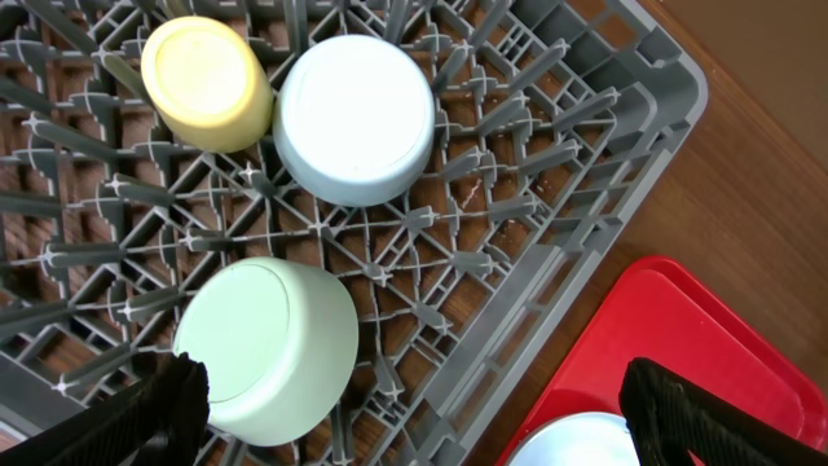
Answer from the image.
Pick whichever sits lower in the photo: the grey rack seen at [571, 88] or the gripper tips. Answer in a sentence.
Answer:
In the photo, the gripper tips appear lower than the grey rack seen at [571, 88].
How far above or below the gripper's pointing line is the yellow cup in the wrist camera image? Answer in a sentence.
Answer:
The yellow cup is 4.8 cm up.
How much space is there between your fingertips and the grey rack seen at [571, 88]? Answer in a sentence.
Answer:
The gap is 36.8 cm.
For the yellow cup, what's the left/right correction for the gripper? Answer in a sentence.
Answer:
That's 11.0 cm to the left.
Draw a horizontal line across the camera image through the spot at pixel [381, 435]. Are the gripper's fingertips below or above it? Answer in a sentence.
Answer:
In the camera image, the gripper's fingertips are above the spot at pixel [381, 435].
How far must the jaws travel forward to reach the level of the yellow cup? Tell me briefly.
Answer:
Still 16.2 cm.
